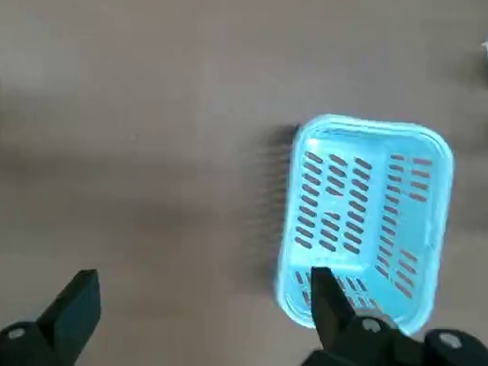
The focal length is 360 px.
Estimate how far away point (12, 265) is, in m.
0.620
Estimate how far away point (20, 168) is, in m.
0.614
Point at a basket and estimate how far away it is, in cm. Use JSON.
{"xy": [361, 216], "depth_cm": 60.6}
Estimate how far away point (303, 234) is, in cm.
60.9
